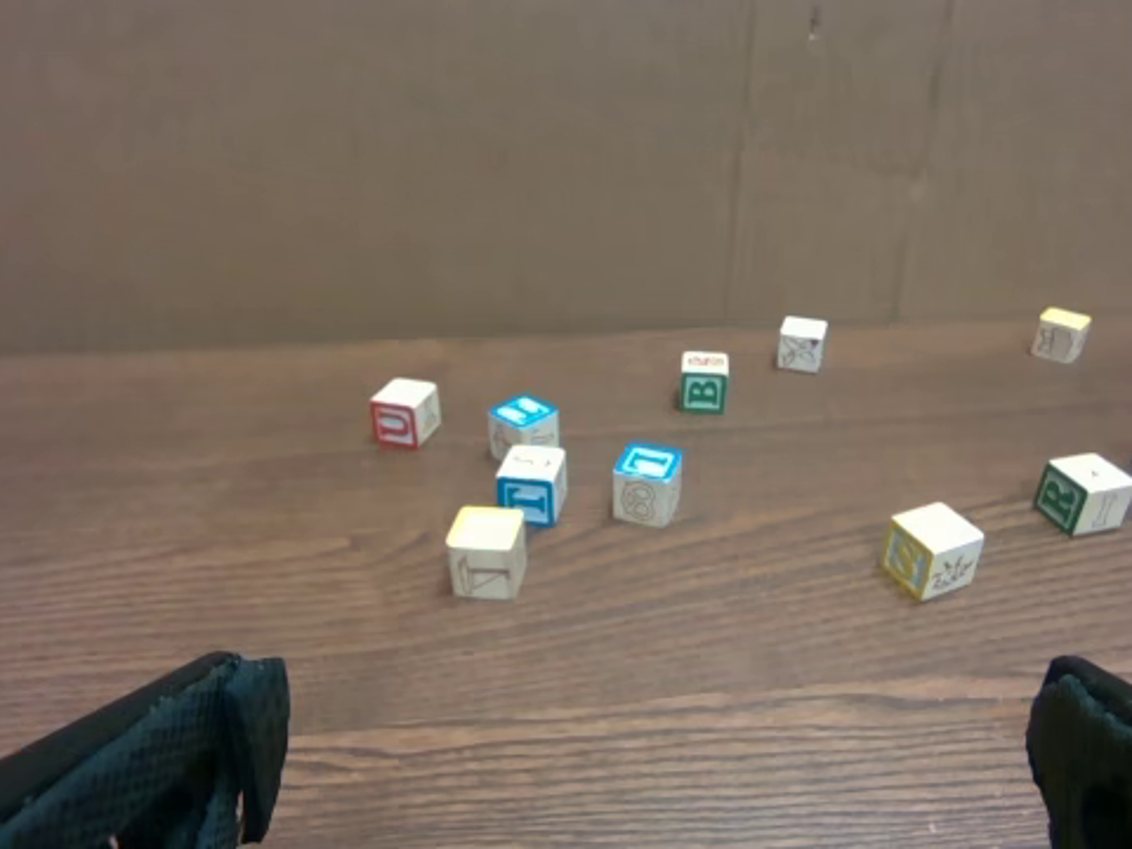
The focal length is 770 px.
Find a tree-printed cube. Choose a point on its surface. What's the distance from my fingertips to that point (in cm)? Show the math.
Where the fingertips would meet: pixel (619, 697), depth ≈ 9.5 cm
Tree-printed cube: pixel (1083, 496), depth ≈ 38.5 cm
Forward = object depth − fingertip depth = 38.5 − 9.5 = 29.0 cm
Right of the fingertips ≈ 23.2 cm
Down from the fingertips ≈ 0.2 cm
Total distance = √(forward² + right² + down²) = √(29.0² + 23.2² + 0.2²) = 37.1 cm
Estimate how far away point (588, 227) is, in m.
0.603
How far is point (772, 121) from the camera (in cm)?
57.3
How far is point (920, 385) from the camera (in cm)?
55.1
